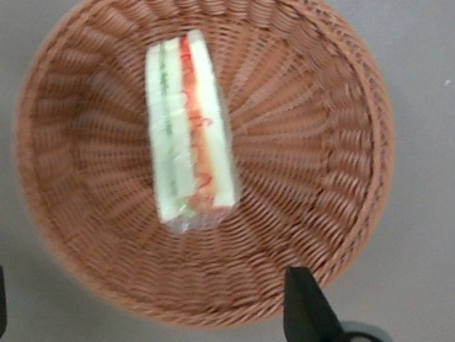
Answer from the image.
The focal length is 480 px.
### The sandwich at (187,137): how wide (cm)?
5.4 centimetres

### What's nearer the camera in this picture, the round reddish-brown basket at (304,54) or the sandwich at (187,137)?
the sandwich

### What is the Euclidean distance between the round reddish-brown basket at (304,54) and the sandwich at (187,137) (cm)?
13.7 centimetres

